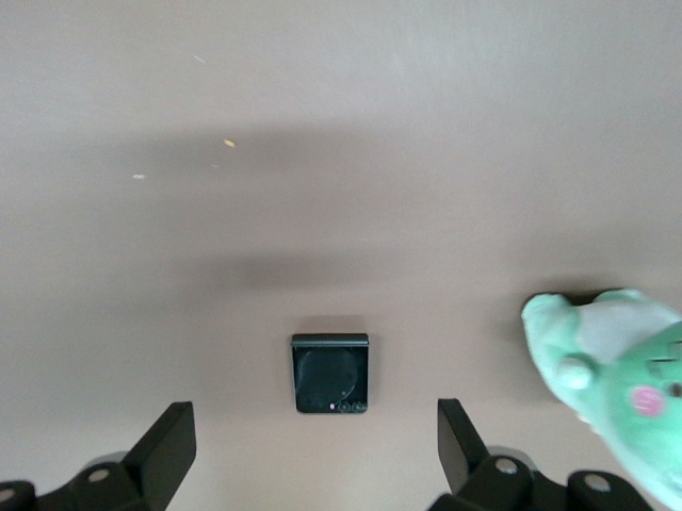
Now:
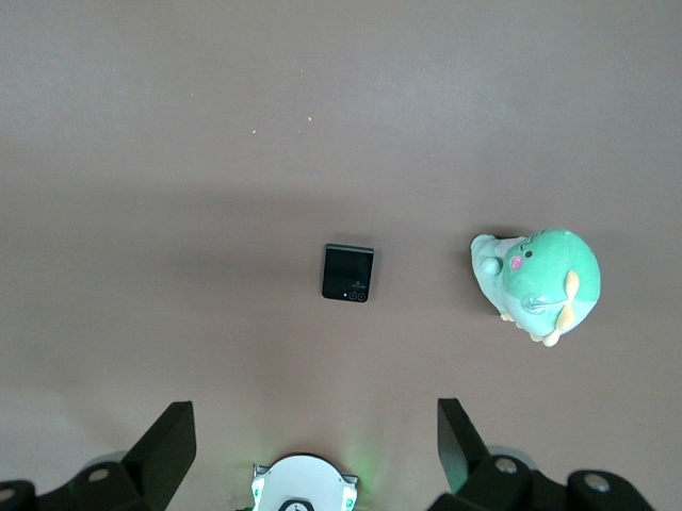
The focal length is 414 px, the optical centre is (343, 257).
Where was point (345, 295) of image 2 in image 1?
[333, 407]
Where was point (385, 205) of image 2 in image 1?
[377, 269]
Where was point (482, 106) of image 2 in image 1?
[530, 85]
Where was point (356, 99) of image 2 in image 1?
[303, 99]
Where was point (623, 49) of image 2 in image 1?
out of view
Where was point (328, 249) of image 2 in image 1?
[296, 347]
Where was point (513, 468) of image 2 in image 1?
on the gripper
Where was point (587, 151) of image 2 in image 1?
out of view
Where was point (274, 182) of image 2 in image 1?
[189, 254]
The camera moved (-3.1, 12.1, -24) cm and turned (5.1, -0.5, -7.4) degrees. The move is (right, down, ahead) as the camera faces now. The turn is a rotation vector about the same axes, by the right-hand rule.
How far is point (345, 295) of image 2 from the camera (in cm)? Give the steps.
Match in image 1: (333, 407)
Lens distortion: small
Corrected for the turn = (333, 407) rotated by (-5.1, 0.5, 7.4) degrees = (314, 448)
Disparity in y = 448 - 295 = 153 px
Pixels from centre = 448 - 257 = 191 px
Depth = (focal length · move down - pixels from centre · move ahead) / disparity = (414 · 12.1 - 191 · (-24)) / 153 = (5009.4 - (-4584)) / 153 = 9593.4 / 153 = 62.7 cm
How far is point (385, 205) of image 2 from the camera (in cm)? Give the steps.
Match in image 1: (377, 269)
Lens distortion: small
Corrected for the turn = (377, 269) rotated by (-5.1, 0.5, 7.4) degrees = (377, 311)
Disparity in y = 311 - 205 = 106 px
Pixels from centre = 311 - 257 = 54 px
Depth = (focal length · move down - pixels from centre · move ahead) / disparity = (414 · 12.1 - 54 · (-24)) / 106 = (5009.4 - (-1296)) / 106 = 6305.4 / 106 = 59.5 cm
